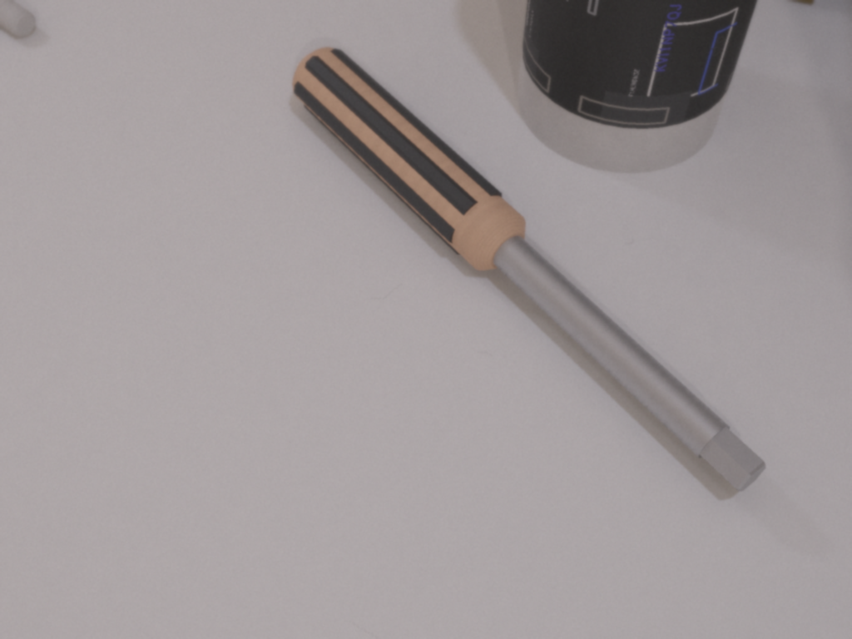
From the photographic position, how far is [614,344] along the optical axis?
21.0cm

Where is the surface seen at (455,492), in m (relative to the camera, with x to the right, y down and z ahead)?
(0.006, 0.034, 0.204)

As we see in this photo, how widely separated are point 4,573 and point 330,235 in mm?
101

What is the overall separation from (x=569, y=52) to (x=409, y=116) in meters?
0.04

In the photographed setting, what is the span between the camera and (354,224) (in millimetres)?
245

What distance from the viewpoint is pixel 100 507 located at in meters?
0.20

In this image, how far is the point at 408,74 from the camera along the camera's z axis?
276mm

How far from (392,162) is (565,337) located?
5.7 centimetres

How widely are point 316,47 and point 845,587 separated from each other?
18.9 cm

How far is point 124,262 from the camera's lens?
0.777 ft

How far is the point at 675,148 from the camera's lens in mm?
252

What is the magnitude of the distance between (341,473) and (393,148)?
7.8cm

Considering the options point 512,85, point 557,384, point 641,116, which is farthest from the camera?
point 512,85

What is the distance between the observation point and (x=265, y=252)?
0.24 m

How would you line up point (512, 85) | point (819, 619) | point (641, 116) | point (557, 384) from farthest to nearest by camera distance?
point (512, 85) → point (641, 116) → point (557, 384) → point (819, 619)

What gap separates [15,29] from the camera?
27.9 centimetres

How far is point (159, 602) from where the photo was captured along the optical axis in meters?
0.19

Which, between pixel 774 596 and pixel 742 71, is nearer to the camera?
pixel 774 596

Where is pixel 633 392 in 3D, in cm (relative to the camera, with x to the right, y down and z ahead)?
(4.2, 1.5, 20.8)

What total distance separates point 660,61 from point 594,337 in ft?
0.21

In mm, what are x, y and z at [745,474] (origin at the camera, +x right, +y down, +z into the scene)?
(60, 29, 194)

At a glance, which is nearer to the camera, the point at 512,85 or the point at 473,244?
the point at 473,244
